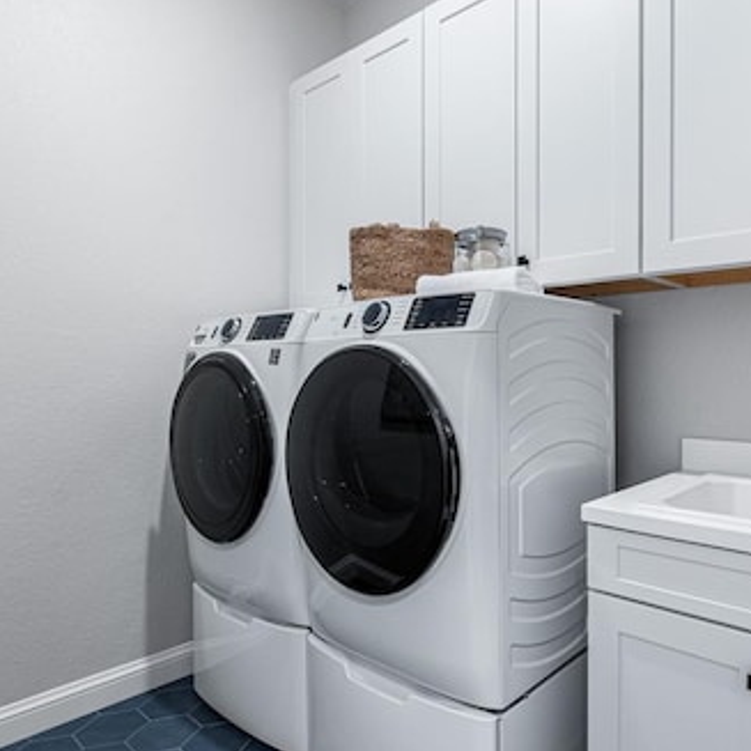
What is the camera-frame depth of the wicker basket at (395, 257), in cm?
190.4
